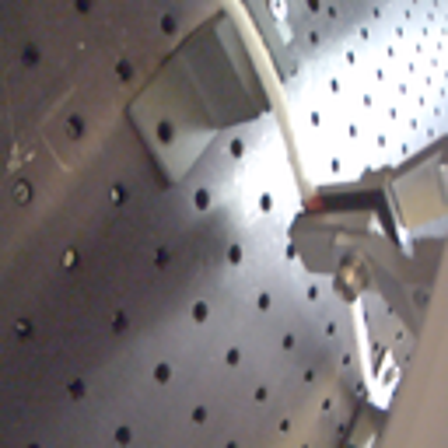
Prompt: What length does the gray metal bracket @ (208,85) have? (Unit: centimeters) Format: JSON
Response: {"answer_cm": 4.3}

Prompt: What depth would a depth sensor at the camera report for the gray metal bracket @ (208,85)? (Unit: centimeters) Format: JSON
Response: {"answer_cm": 13.5}

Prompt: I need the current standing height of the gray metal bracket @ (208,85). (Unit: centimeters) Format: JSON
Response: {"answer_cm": 2.9}

